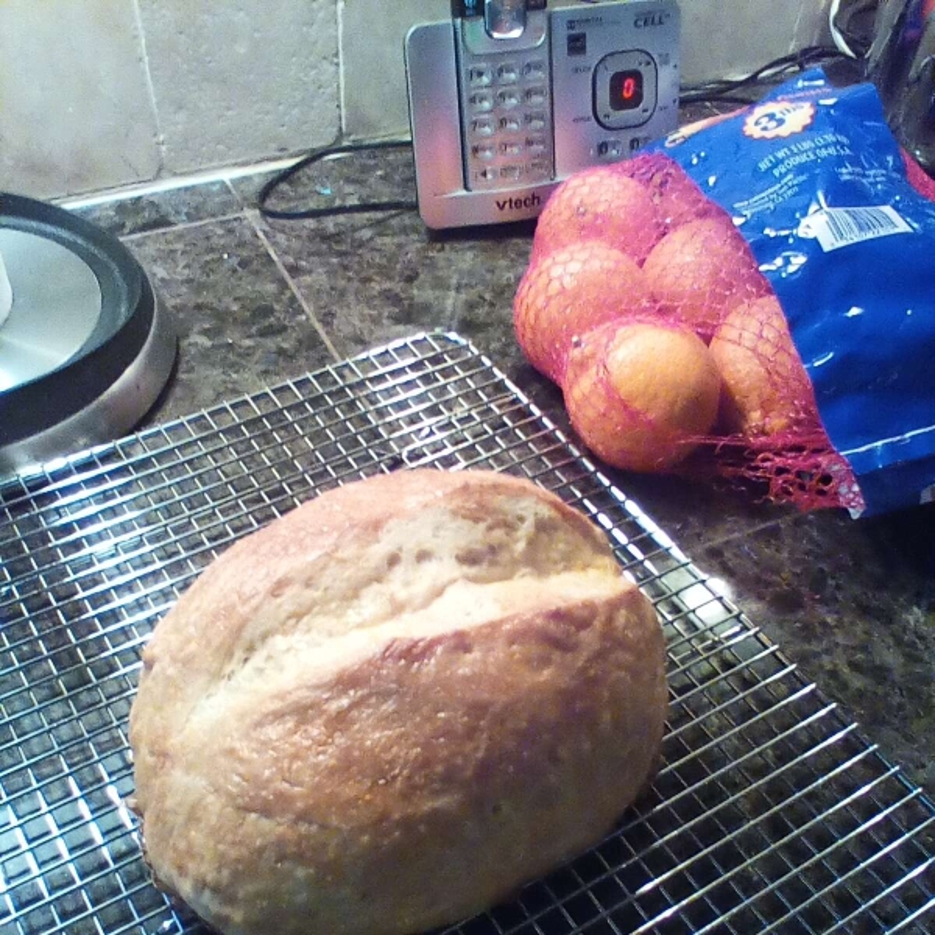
Test: the phone keypad seen at <508, 122> width greater than 30 millimeters? -> Yes
Find the true width of the orange seen at <641, 393>. -> 67 millimeters
real length of the phone keypad seen at <508, 122>? -> 69 millimeters
How much is the distance from the phone keypad seen at <508, 122> to the orange seen at <641, 393>? -> 208 millimeters
If I'm looking through this camera, how far away is the orange seen at <641, 393>? -> 674 millimeters
